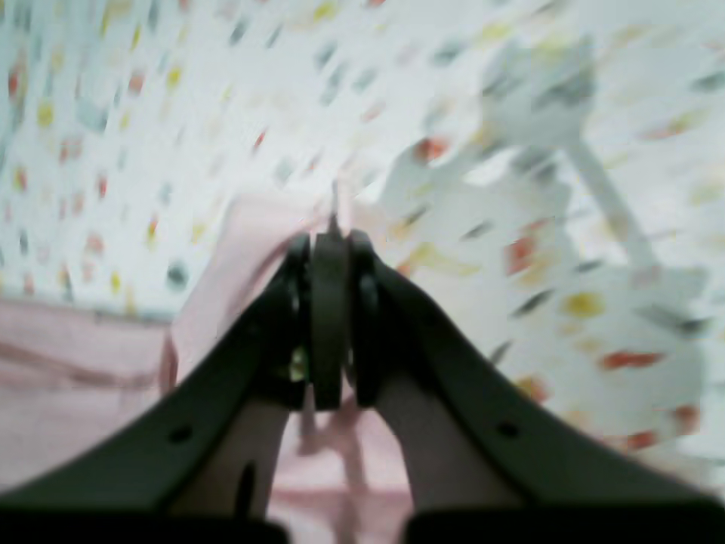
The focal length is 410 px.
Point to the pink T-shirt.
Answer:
(44, 378)

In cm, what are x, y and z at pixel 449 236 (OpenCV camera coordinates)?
(3.8, -1.6, 18.4)

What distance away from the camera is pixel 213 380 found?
0.219ft

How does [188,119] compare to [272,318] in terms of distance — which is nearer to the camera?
[272,318]

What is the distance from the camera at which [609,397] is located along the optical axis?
0.175m

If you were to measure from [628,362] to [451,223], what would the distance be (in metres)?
0.091

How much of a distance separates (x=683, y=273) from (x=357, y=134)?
0.145 metres

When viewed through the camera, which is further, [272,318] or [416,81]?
[416,81]

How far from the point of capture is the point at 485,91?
180 millimetres

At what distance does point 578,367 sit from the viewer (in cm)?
17.7

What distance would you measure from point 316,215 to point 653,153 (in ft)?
0.465

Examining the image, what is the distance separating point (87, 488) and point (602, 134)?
0.650ft

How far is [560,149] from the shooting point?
17.5 cm

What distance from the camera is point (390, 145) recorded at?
188 millimetres

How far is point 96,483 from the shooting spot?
47 millimetres

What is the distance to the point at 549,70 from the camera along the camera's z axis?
0.576ft

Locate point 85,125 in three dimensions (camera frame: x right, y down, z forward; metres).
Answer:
(-0.152, -0.081, 0.218)
